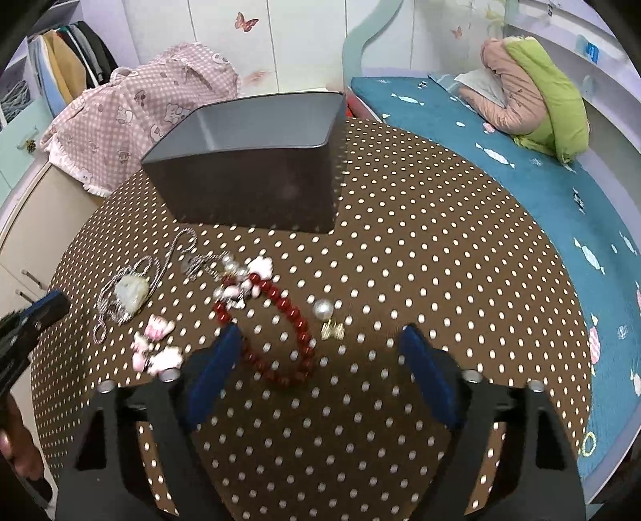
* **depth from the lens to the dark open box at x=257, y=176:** 13.6 centimeters
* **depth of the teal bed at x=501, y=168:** 64.0 centimeters
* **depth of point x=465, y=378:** 6.5 centimeters
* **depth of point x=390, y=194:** 18.8 centimeters
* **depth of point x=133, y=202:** 22.3 centimeters
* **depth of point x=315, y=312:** 13.9 centimeters
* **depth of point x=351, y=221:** 17.5 centimeters
